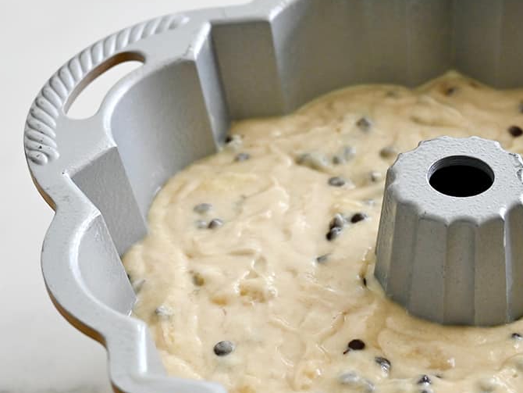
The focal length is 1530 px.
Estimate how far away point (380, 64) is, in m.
0.57
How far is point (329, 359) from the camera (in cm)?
46.9
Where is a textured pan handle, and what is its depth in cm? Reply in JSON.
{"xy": [81, 78], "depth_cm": 50.9}
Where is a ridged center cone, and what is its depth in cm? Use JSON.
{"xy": [459, 232], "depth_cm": 46.5}
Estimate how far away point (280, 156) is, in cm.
53.8
